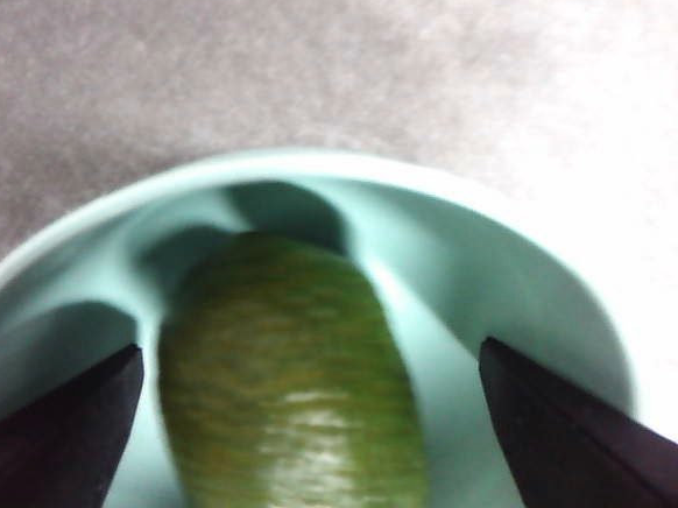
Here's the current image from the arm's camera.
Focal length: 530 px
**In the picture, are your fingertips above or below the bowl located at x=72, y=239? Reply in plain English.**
The fingertips appear below the bowl located at x=72, y=239 in the picture.

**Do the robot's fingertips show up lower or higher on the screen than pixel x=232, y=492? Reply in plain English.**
In the picture, the robot's fingertips appear higher than pixel x=232, y=492.

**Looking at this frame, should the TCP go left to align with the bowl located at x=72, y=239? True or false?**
true

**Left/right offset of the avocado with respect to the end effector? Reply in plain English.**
Lining my fingers up with the avocado takes a sideways move of 0.005 meters left.

